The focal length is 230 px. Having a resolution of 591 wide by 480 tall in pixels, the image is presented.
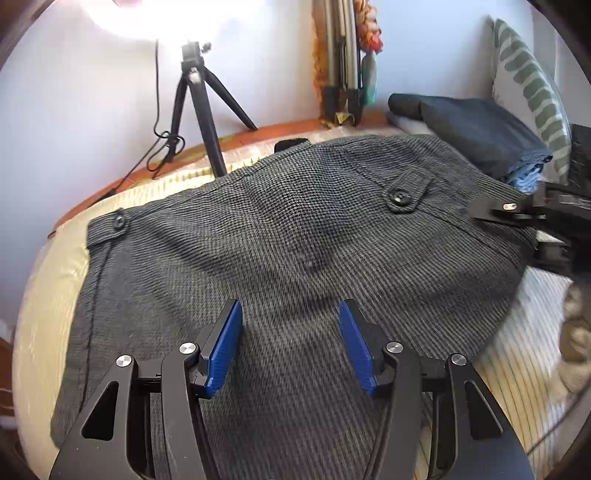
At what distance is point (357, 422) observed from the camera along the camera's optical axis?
0.252 feet

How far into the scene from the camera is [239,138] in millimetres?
335

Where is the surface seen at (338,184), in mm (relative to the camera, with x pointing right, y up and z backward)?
(37, 48, -171)

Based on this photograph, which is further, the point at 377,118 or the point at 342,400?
the point at 377,118

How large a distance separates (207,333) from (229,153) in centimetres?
26.8

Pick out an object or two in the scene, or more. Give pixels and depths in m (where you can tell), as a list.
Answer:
- green-patterned pillow [532,89]
- striped bed sheet [44,295]
- black tripod [200,111]: 0.219 m

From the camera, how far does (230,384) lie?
0.310 ft

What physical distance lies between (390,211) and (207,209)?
0.482 ft

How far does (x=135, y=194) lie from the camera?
25.5cm

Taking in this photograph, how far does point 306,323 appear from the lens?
11.3 cm

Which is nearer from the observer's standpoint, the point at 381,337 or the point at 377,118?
the point at 381,337

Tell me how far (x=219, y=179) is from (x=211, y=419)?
0.618 ft

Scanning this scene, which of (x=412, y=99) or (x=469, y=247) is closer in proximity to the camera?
(x=469, y=247)

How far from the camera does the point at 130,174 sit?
12.66 inches

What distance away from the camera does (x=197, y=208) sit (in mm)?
183

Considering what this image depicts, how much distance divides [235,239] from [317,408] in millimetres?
120

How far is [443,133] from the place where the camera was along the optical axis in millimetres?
225

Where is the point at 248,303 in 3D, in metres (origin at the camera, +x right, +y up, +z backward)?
(-0.025, -0.033, -0.127)
